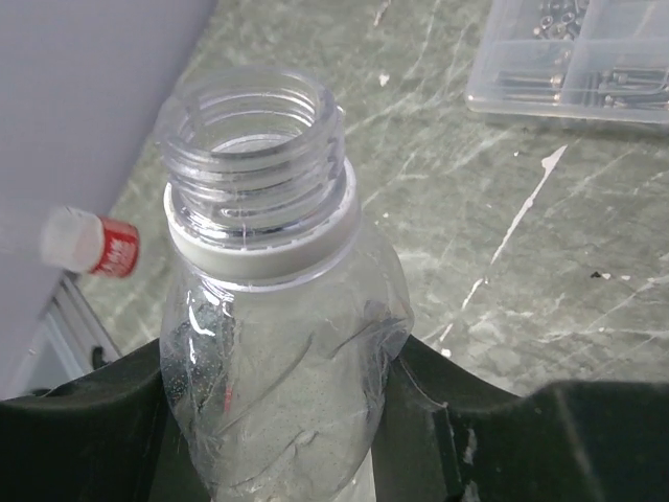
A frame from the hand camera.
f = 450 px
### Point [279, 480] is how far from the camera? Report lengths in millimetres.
I'd estimate 104mm.

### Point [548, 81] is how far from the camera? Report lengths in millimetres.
I'd estimate 315mm.

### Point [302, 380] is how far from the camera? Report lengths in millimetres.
I'd estimate 95mm.

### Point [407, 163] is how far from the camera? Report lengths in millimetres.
I'd estimate 405mm.

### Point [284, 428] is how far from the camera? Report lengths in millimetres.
I'd estimate 98mm.

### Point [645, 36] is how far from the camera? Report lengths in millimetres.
I'd estimate 293mm.

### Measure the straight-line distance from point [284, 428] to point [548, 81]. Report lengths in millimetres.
That's roughly 309mm.

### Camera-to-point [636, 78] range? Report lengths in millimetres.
286mm from the camera.

